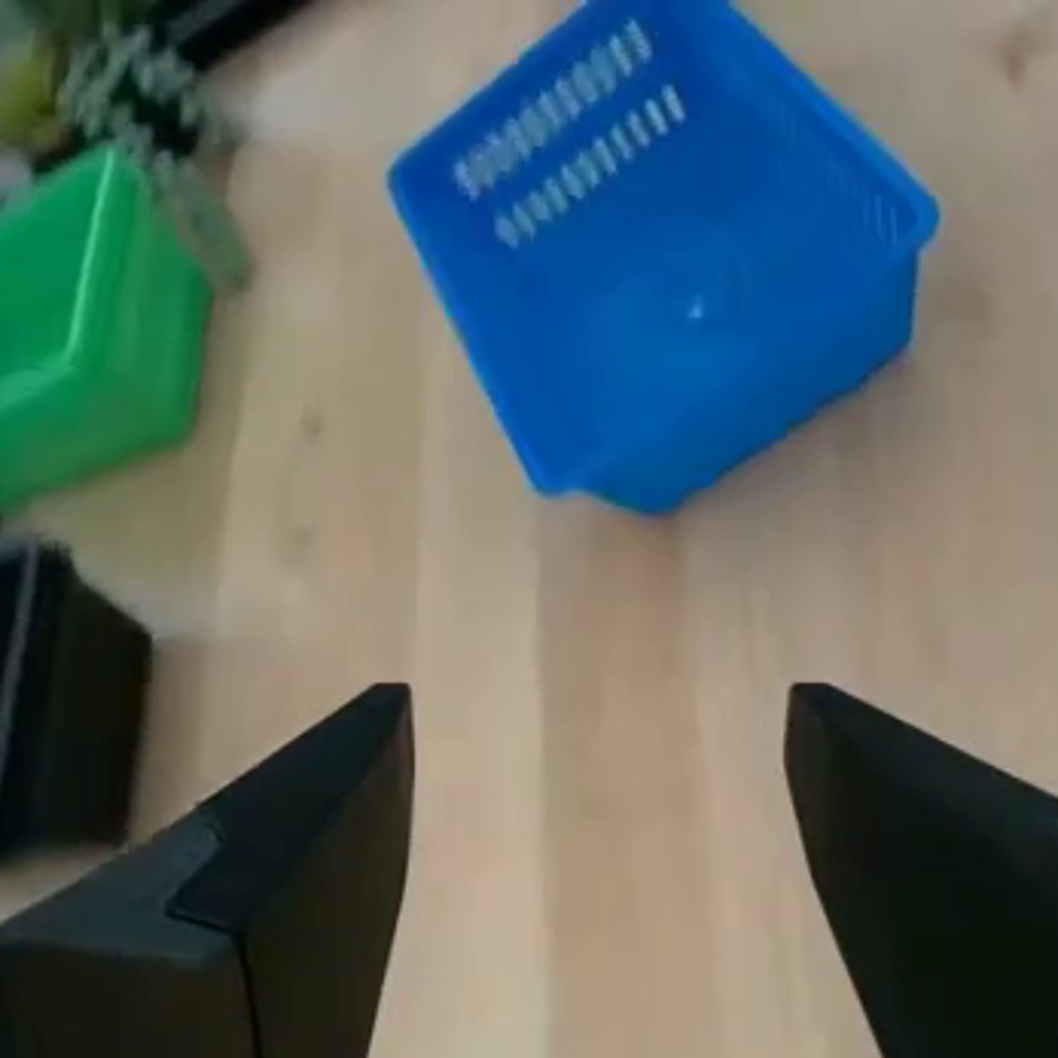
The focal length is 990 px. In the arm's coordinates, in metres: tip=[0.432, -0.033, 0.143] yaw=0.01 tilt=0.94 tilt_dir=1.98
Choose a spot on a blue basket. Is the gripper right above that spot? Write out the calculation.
Blue basket: pixel (672, 227)
Where the gripper would land: (882, 911)
Gap right in the picture ≈ -0.028 m
Gap up in the picture ≈ 0.215 m
Picture right, in the arm's axes = (cos(yaw), sin(yaw)) = (cos(0.01), sin(0.01)) = (1.000, 0.010)
Picture up, in the arm's axes = (-sin(yaw), cos(yaw)) = (-0.010, 1.000)
Move = gap right * picture right + gap up * picture up = -0.028 * (1.000, 0.010) + 0.215 * (-0.010, 1.000) = (-0.030, 0.215) m
New position = tip + move = (0.432, -0.033) + (-0.030, 0.215) = (0.402, 0.182) m
Distance to move = sqrt((-0.030)^2 + 0.215^2) = 0.217 m
Lined up (within 0.02 m)? 0.217 >= 0.02, so no
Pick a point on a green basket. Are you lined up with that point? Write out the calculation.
Green basket: pixel (35, 376)
Where the gripper would land: (882, 911)
Gap right in the picture ≈ -0.258 m
Gap up in the picture ≈ 0.200 m
Picture right, in the arm's axes = (cos(yaw), sin(yaw)) = (cos(0.01), sin(0.01)) = (1.000, 0.010)
Picture up, in the arm's axes = (-sin(yaw), cos(yaw)) = (-0.010, 1.000)
Move = gap right * picture right + gap up * picture up = -0.258 * (1.000, 0.010) + 0.200 * (-0.010, 1.000) = (-0.260, 0.197) m
New position = tip + move = (0.432, -0.033) + (-0.260, 0.197) = (0.172, 0.164) m
Distance to move = sqrt((-0.260)^2 + 0.197^2) = 0.326 m
Lined up (within 0.02 m)? 0.326 >= 0.02, so no
